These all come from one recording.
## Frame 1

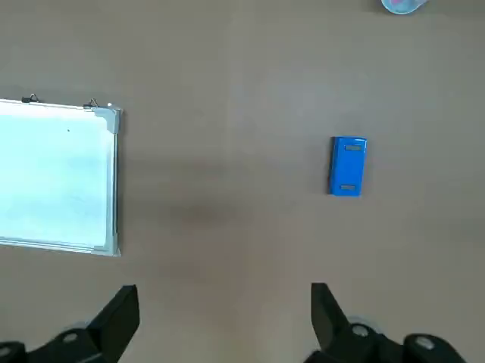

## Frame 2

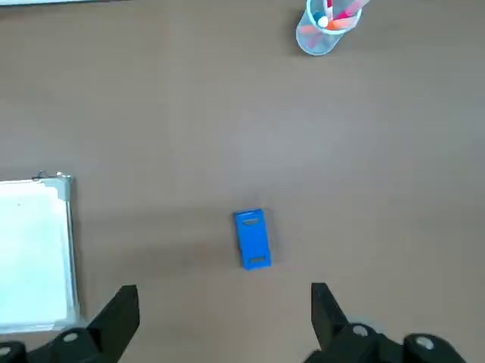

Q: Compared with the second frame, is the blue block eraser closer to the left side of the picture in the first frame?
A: no
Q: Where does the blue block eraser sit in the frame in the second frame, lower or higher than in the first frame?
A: lower
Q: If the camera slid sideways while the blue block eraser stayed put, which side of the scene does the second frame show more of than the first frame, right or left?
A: right
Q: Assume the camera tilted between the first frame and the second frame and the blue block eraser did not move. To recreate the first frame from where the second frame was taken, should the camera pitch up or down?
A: down
